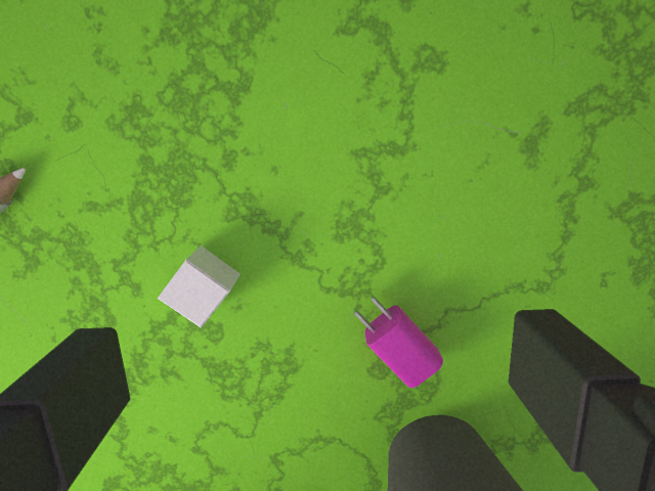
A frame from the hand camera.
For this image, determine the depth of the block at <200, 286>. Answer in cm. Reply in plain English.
Along the camera's viewing axis, the block at <200, 286> is 21.6 cm out.
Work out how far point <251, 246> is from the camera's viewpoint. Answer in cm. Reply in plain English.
Looking through the camera, point <251, 246> is about 23.9 cm away.
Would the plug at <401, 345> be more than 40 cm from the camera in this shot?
no
